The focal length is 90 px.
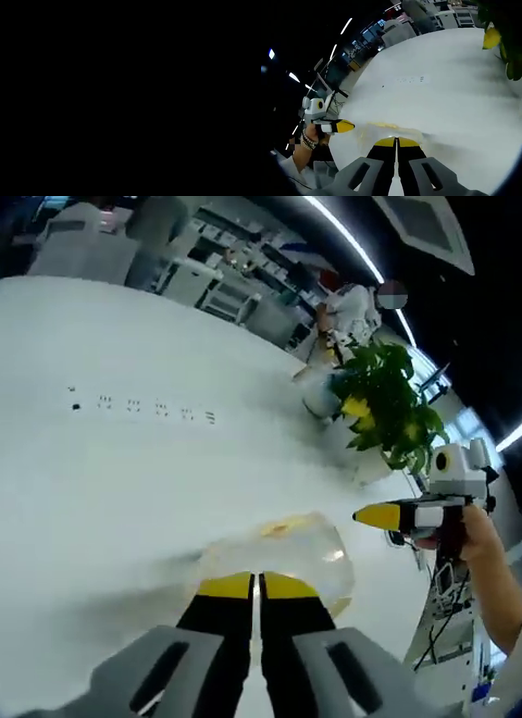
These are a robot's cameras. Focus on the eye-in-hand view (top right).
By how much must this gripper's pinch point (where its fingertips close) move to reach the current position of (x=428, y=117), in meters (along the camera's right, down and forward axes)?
(0.083, -0.006, 0.099)

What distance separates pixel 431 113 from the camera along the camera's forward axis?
0.746 feet

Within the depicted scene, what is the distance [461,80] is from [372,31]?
5.333m

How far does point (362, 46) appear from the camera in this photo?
4.230 meters

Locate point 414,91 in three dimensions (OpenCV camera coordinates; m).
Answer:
(0.069, -0.028, 0.308)

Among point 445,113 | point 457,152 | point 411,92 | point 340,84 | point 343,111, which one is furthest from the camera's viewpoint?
point 340,84

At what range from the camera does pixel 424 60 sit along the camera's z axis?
1.224 ft

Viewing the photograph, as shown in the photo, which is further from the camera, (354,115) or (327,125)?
(354,115)

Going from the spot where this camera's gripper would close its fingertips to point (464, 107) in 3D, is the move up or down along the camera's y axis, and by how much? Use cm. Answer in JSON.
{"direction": "up", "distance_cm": 3.5}

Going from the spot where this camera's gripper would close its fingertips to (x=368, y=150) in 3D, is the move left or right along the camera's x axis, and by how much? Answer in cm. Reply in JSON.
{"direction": "left", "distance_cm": 11.3}

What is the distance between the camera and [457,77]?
22.8cm

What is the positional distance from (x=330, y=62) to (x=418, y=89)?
6.192m

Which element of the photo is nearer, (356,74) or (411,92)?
(411,92)

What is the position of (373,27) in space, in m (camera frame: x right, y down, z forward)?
(-1.196, -4.059, 3.469)

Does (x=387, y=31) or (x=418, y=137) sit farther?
(x=387, y=31)

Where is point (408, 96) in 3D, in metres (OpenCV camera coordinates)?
(0.049, -0.011, 0.312)

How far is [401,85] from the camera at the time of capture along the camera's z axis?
1.203ft

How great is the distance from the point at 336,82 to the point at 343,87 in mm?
1147

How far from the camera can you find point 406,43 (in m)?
0.663

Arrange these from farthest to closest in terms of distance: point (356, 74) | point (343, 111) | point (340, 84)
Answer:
point (340, 84) > point (356, 74) > point (343, 111)

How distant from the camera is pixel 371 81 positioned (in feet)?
1.905

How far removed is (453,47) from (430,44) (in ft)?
0.563

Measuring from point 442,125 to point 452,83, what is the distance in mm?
139

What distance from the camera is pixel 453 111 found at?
0.190 metres

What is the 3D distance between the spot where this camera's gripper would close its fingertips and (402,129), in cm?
13.2

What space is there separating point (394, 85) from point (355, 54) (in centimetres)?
545.7

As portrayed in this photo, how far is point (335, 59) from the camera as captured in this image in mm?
4193
